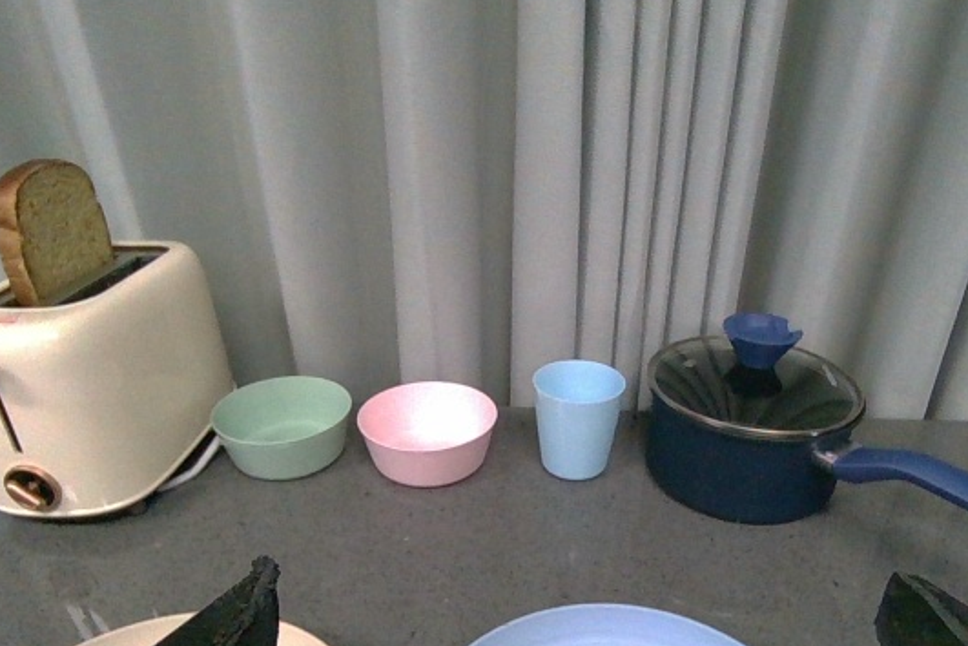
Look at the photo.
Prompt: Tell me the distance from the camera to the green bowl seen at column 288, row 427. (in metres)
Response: 0.676

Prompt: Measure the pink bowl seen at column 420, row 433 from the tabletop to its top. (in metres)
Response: 0.044

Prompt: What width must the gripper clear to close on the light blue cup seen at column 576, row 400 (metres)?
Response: 0.066

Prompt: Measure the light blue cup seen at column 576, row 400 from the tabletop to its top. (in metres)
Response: 0.083

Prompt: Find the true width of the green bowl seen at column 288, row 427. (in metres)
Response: 0.112

